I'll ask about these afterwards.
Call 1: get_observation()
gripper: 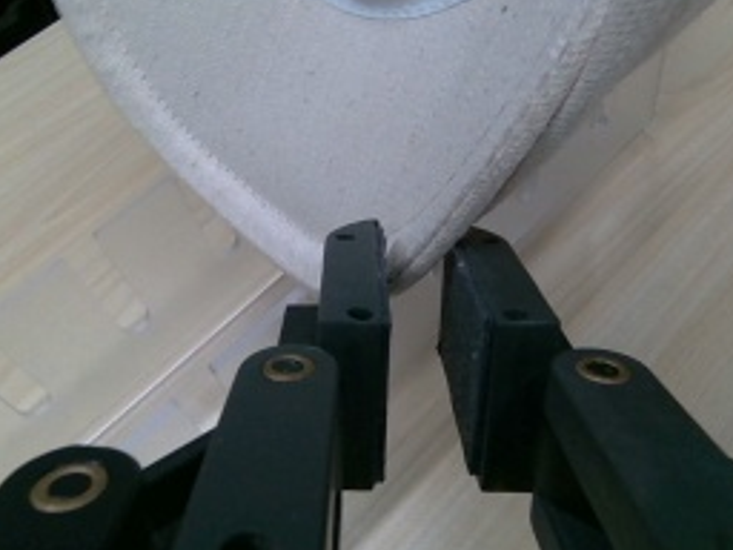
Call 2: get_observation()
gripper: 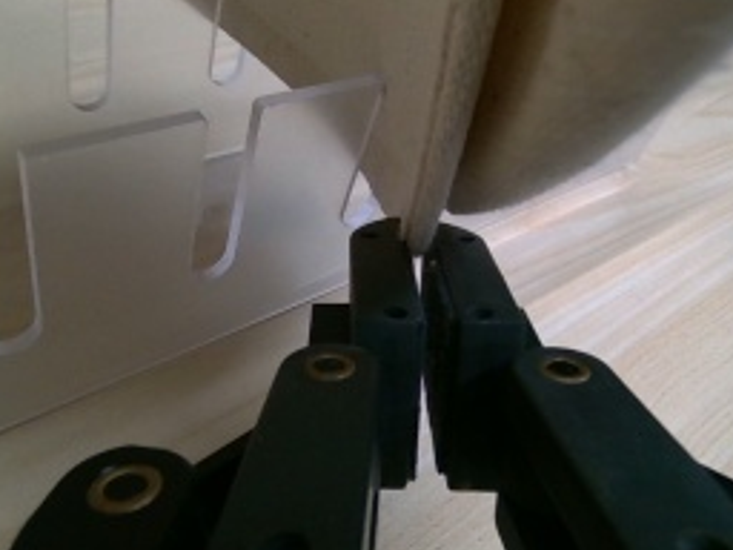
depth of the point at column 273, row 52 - 0.167 meters.
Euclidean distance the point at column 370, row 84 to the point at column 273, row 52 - 0.067 meters.
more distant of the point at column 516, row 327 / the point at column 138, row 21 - The point at column 138, row 21.
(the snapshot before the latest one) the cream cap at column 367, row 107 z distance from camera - 0.161 meters.
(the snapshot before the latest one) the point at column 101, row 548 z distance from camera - 0.053 meters.
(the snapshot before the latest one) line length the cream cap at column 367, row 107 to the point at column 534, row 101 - 0.074 meters.
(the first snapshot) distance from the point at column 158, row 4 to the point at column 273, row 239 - 0.072 meters.
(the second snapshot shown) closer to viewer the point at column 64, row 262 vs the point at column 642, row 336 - The point at column 64, row 262.
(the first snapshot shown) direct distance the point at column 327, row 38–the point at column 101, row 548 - 0.146 meters.
